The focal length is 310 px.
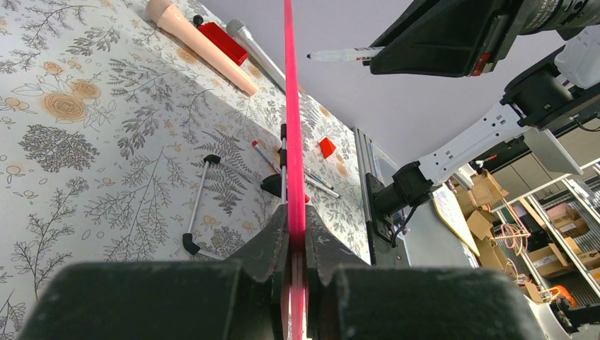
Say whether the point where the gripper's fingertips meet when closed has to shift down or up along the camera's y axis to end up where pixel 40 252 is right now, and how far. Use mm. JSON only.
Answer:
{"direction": "down", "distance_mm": 46}

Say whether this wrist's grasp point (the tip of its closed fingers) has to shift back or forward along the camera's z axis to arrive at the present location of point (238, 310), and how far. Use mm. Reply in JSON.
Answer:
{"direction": "back", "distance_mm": 110}

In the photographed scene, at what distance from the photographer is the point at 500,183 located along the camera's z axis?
12.511 ft

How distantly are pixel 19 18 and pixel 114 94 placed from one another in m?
0.127

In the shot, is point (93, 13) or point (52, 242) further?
point (93, 13)

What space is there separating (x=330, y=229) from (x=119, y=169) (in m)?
0.348

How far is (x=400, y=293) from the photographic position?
32 mm

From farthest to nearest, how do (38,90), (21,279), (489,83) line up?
(489,83) → (38,90) → (21,279)

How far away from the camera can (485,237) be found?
311.1 centimetres

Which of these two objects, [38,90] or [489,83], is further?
[489,83]

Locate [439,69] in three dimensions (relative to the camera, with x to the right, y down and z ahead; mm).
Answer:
(116, -88, 254)

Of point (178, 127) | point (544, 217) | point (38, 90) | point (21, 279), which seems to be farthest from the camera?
point (544, 217)

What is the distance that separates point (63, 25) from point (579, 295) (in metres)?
4.619

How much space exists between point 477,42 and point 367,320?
269 millimetres

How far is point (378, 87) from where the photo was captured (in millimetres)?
871

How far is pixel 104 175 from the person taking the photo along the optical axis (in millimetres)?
321

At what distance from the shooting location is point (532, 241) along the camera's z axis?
3.691 meters

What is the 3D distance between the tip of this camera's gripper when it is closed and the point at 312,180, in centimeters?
44.1

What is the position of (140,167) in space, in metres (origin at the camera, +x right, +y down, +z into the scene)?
(-0.189, -0.007, 0.355)

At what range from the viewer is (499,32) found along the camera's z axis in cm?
23.0

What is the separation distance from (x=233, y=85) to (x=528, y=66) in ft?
2.545

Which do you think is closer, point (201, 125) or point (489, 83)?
point (201, 125)

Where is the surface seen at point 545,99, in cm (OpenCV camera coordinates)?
(38.6, -11.7, 47.6)

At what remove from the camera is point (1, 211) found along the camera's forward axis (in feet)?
0.804

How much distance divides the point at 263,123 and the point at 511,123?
0.440m

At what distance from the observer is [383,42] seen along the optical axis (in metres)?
0.254

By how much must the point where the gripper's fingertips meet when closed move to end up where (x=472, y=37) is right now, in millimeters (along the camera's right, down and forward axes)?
(135, -124, 85)
